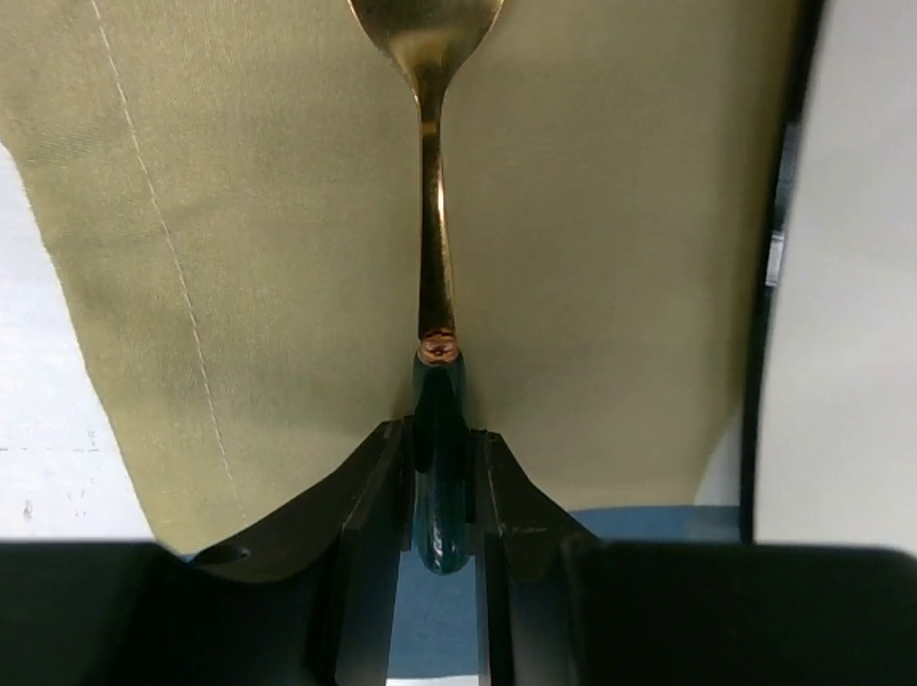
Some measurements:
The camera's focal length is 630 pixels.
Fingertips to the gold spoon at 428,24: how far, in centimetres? Estimated at 8.8 cm.
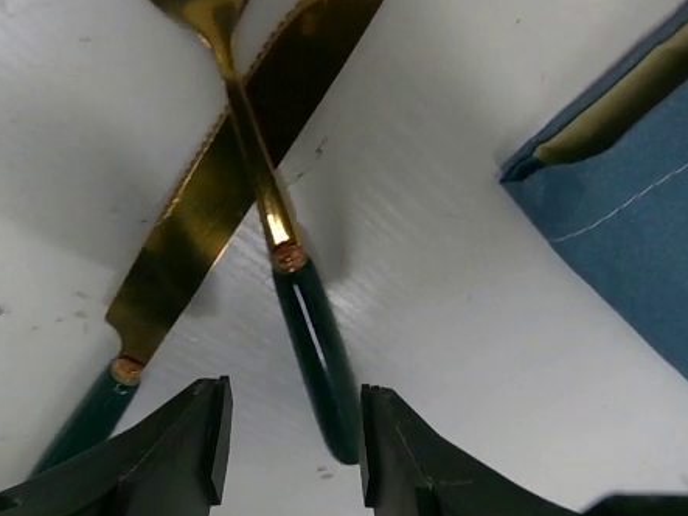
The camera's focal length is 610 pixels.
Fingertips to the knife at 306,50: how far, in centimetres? Estimated at 7.7 cm.
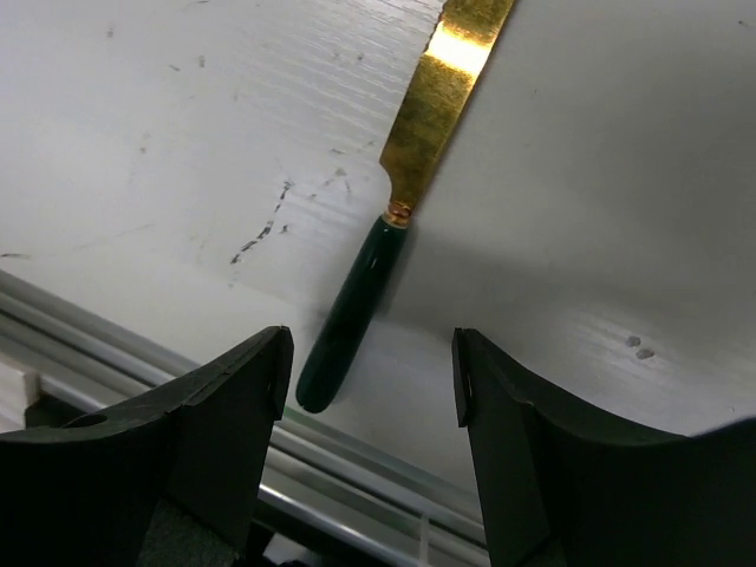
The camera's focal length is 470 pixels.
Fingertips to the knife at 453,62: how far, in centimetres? Estimated at 8.4 cm.
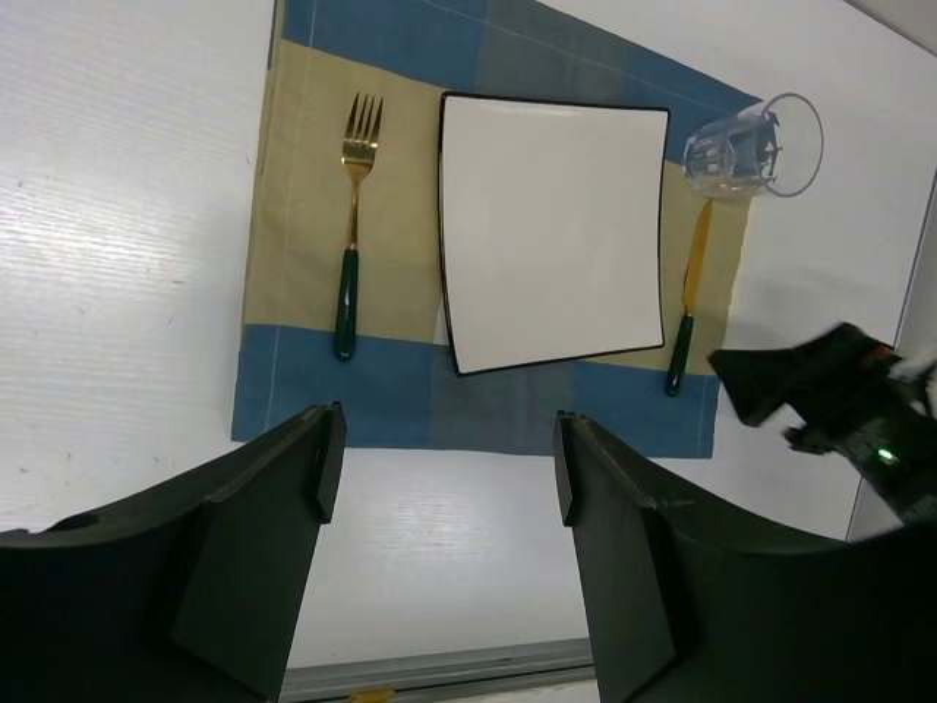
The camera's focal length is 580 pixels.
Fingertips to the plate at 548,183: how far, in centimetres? Estimated at 37.3 cm.
